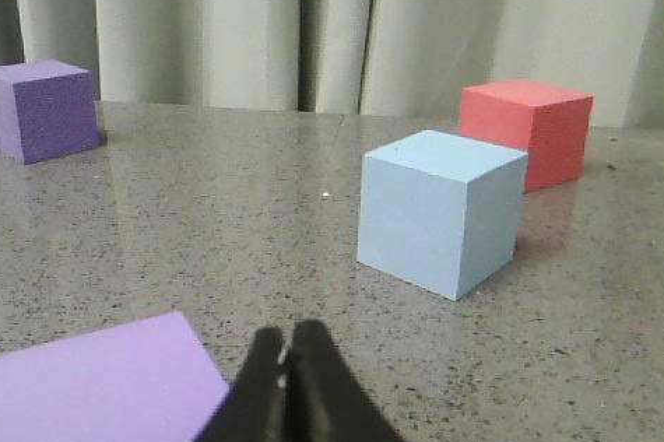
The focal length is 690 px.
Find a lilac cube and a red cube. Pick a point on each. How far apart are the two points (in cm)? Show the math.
Lilac cube: pixel (84, 421), depth ≈ 16.1 cm
Red cube: pixel (526, 130), depth ≈ 44.4 cm
Gap across the image ≈ 22.0 cm
Depth gap = 44.4 - 16.1 = 28.3 cm
Total distance = √(gap across the image² + depth gap²) = √(22.0² + 28.3²) = 35.8 cm
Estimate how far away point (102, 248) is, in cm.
37.6
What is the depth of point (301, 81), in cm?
65.6
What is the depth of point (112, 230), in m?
0.396
